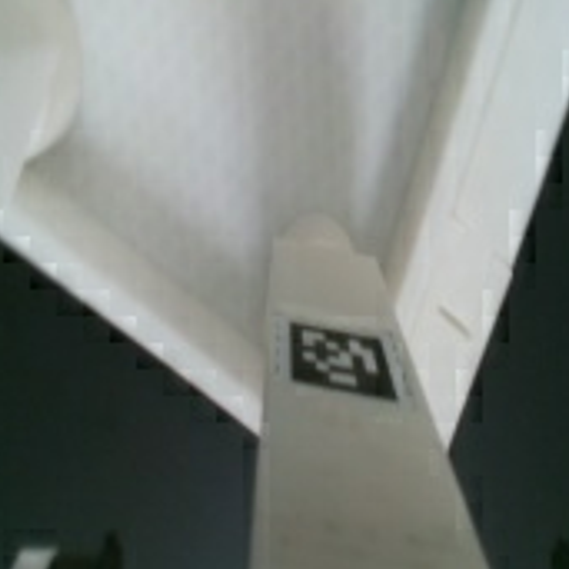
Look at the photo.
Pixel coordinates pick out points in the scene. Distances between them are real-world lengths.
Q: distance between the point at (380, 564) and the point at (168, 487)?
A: About 13.4 centimetres.
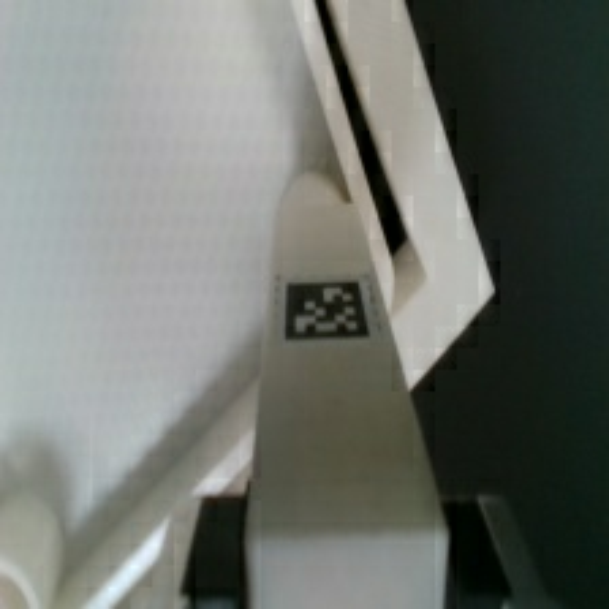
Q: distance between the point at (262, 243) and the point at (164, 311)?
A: About 4.7 centimetres.
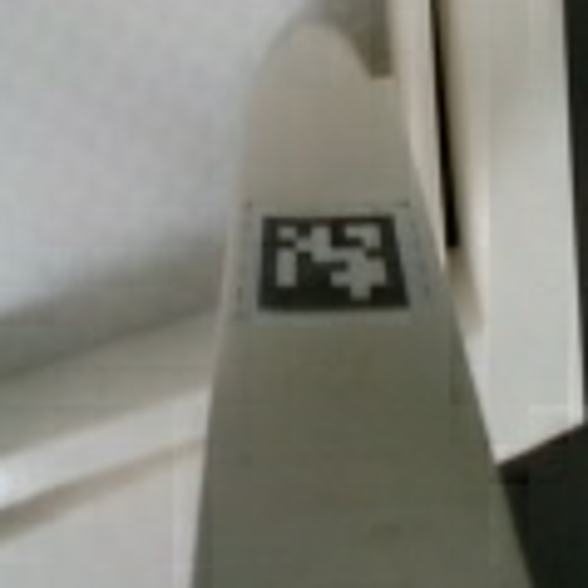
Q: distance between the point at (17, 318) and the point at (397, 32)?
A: About 10.3 centimetres.
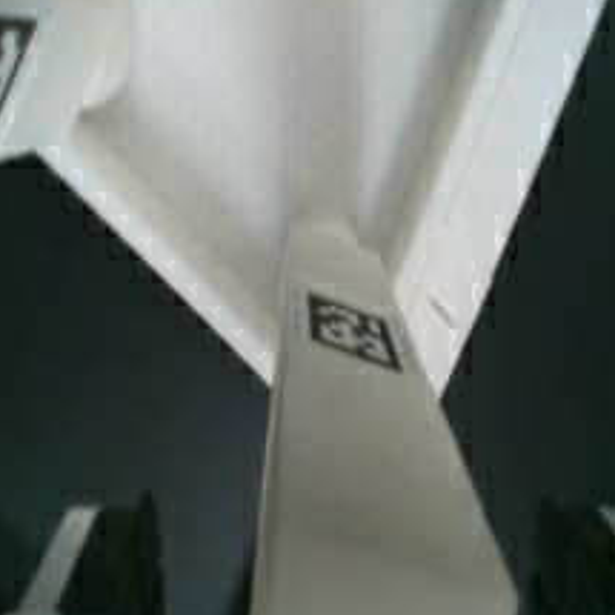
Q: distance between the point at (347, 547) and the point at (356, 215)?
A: About 12.9 centimetres.
